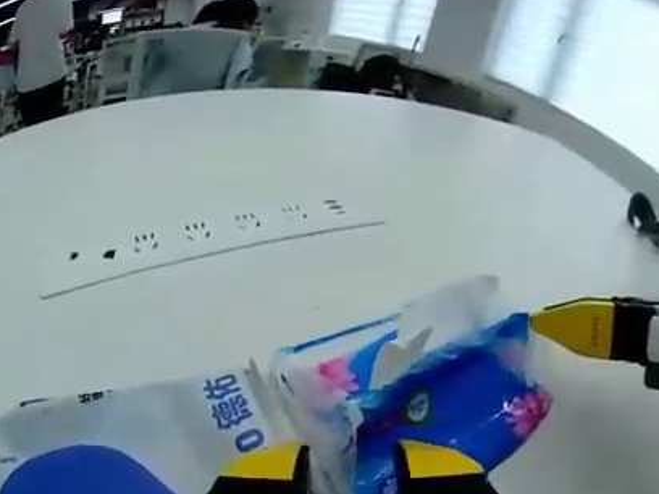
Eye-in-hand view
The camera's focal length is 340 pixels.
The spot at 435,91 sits two thousand three hundred forty-two millimetres from the camera.
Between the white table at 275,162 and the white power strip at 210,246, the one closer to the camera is the white power strip.
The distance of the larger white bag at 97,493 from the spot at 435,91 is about two thousand seven hundred fifty-one millimetres.
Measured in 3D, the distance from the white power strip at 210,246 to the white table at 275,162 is one hundred seventy-three millimetres.
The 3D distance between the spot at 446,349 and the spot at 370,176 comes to two hundred seventy-seven millimetres.
